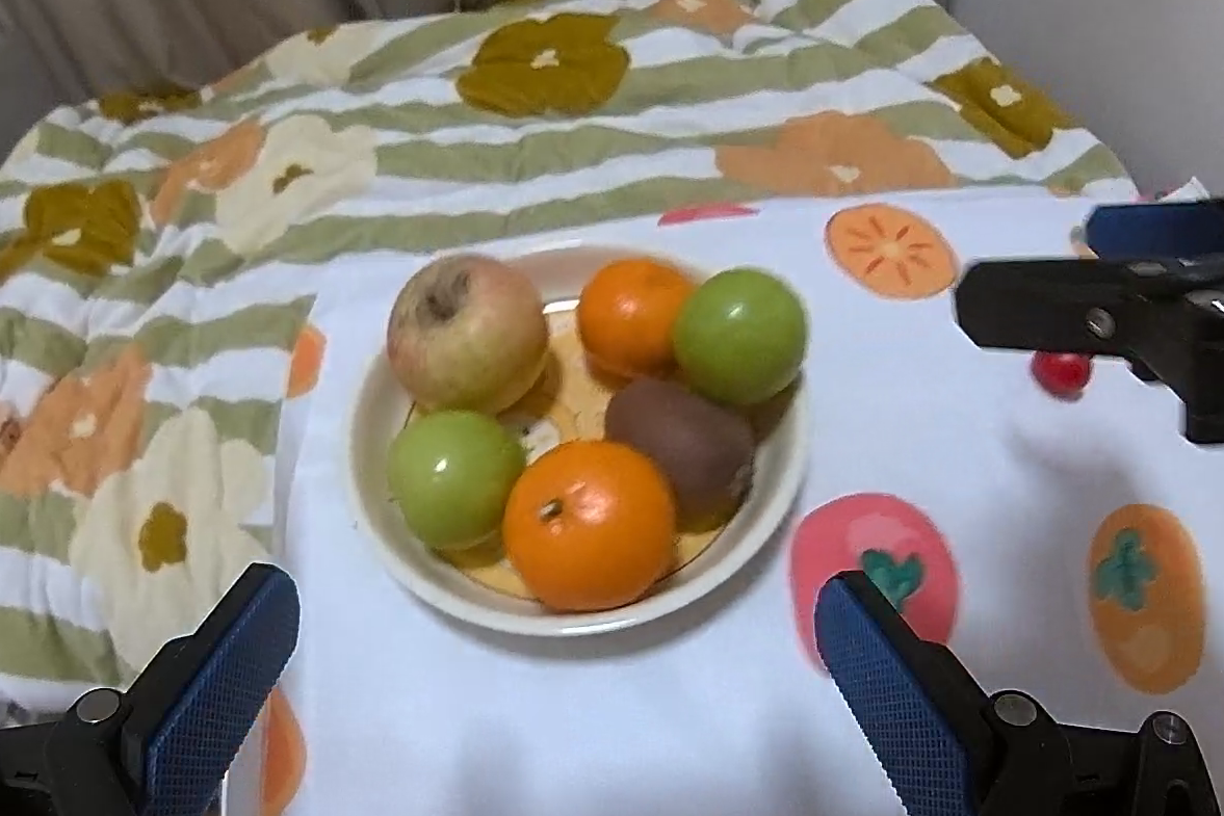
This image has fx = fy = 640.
(1) Turned a quarter turn clockwise, would the small red tomato @ column 1063, row 372 sit above the pale apple in the picture?
Solution: No.
(2) Sweeping across the picture rightward, which of the mandarin @ column 590, row 527 or the small red tomato @ column 1063, row 372 gets touched last?
Solution: The small red tomato.
(3) A scan reads the image's pixels row by row starting from the top. Which does it reach first, the mandarin @ column 590, row 527 or the pale apple?
Solution: The pale apple.
